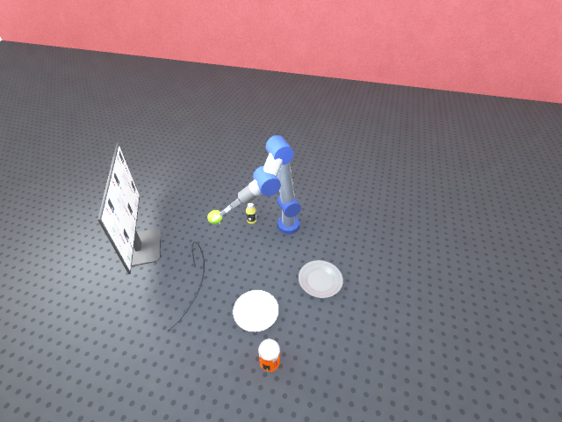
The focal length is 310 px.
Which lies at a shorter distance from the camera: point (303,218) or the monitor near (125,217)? The monitor near (125,217) is in front.
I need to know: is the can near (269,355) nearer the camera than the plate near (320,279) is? Yes
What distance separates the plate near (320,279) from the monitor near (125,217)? About 0.90 m apart.
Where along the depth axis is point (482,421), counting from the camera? That's 1.02 m.
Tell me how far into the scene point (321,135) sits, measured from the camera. About 2.36 m from the camera.
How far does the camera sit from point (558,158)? It's 2.13 m away.
